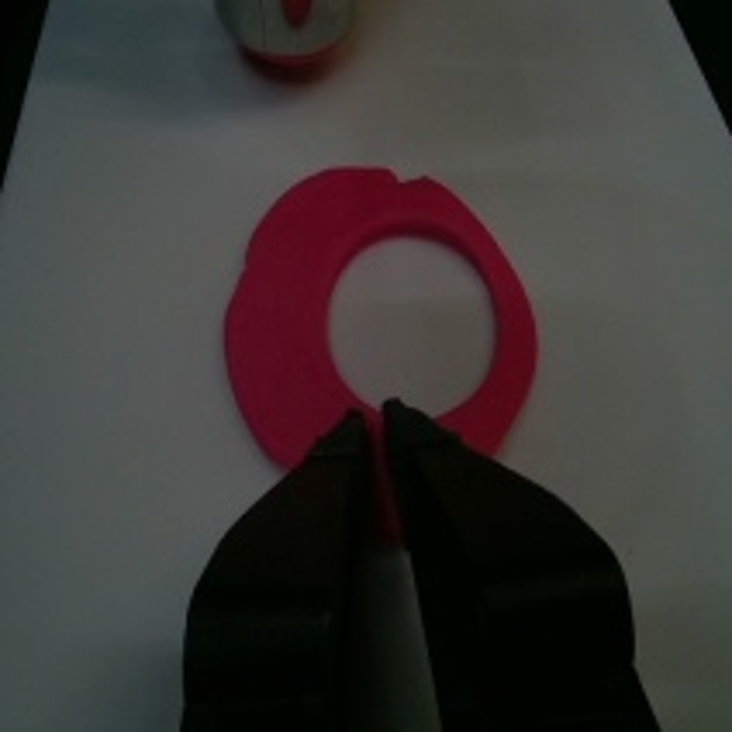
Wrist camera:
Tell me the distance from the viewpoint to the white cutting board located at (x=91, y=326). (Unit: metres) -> 0.163 m
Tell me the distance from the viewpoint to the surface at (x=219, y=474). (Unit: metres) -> 0.147 m
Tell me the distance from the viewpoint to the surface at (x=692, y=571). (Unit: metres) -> 0.142 m
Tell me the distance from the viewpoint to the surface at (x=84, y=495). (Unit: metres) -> 0.144 m
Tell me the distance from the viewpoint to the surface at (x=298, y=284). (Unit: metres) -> 0.166 m
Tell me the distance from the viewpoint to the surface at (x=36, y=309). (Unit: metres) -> 0.165 m
